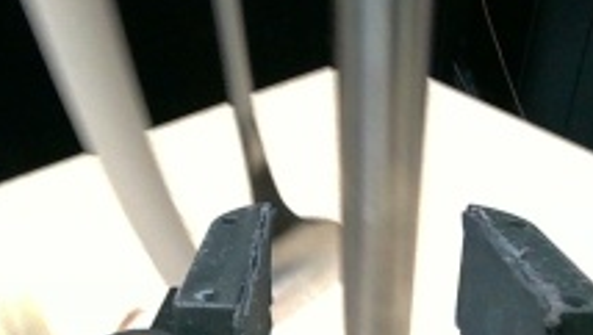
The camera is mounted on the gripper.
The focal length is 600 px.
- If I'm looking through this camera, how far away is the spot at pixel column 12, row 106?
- 41.6 in
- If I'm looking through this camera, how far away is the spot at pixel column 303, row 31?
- 53.1 in
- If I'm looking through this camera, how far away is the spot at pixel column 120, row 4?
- 43.0 in
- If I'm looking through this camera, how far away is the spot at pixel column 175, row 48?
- 46.7 in
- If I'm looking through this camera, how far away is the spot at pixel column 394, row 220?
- 2.7 in
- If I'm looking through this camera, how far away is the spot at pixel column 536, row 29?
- 53.9 in
